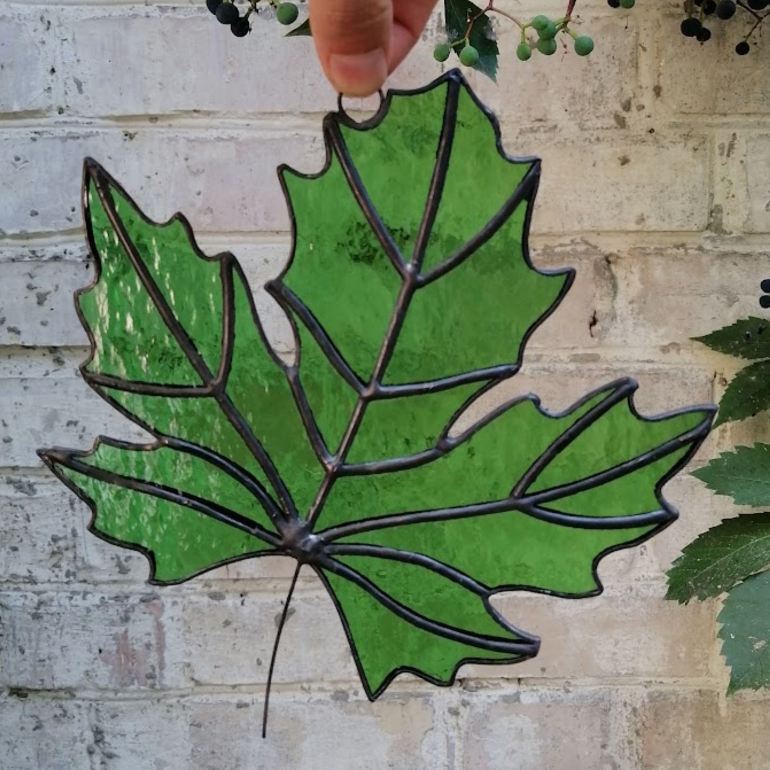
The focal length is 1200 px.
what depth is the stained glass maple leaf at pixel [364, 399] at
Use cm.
It's 32.0 centimeters away.
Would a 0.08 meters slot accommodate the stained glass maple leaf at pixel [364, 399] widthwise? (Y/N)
N.
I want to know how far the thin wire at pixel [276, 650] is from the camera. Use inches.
I'd say 13.6 inches.
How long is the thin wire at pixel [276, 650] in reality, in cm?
I'd guess 5.0 centimeters.
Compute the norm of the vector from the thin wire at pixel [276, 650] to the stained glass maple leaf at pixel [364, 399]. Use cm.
Looks like 8.1 centimeters.
